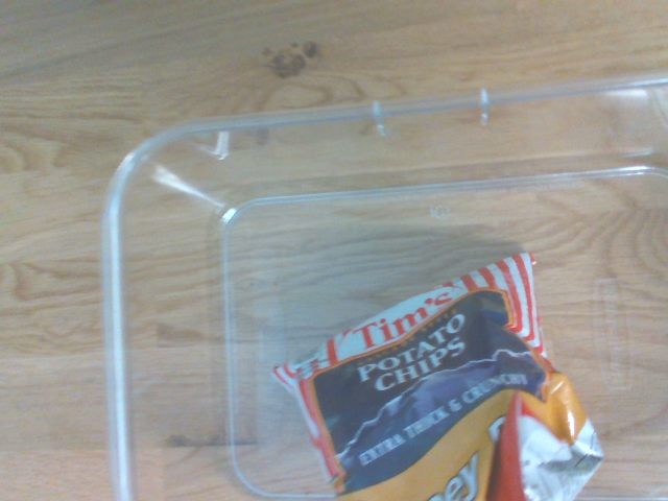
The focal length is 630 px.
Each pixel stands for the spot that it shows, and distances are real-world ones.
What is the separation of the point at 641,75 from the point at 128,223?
0.262 m

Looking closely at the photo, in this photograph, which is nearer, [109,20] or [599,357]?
[599,357]

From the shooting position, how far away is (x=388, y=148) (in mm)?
316

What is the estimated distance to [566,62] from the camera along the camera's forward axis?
30.3 cm

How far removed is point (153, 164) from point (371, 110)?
118 millimetres

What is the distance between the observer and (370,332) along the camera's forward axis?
278mm

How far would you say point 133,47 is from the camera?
1.145 feet

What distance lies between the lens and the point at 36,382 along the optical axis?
0.343 m

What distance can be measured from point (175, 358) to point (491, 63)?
0.217 m

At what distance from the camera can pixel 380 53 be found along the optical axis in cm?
32.1

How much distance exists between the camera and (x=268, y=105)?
0.331 m

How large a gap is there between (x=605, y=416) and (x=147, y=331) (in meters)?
0.227

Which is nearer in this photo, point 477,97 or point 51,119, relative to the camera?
point 477,97

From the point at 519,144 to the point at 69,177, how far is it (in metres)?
0.239

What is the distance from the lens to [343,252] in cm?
31.6

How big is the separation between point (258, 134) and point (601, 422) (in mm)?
215

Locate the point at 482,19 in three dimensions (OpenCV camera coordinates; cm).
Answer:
(7.2, -11.1, 31.3)

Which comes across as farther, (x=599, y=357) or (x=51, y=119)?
(x=51, y=119)

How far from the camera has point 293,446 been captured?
12.35 inches

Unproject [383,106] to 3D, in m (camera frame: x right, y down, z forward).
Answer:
(0.024, -0.068, 0.312)

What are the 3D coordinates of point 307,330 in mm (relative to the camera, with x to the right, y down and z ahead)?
(-14, 43, 317)
